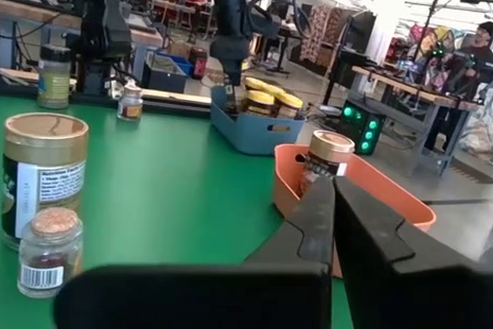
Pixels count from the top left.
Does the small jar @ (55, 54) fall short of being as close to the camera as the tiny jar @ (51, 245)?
yes
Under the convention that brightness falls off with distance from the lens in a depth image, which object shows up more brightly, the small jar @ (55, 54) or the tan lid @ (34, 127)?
the tan lid
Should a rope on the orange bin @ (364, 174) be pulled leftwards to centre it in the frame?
yes
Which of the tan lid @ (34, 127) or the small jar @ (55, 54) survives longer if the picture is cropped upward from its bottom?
the small jar
